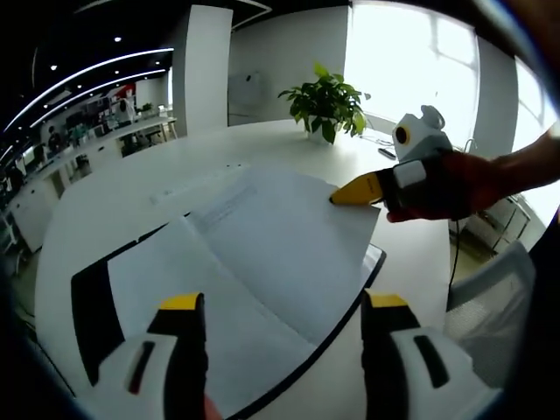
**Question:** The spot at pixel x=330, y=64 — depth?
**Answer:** Depth: 75 inches.

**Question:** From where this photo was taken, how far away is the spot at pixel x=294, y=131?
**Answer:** It's 39 inches away.

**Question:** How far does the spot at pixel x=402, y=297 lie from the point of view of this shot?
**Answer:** 8 inches, roughly.

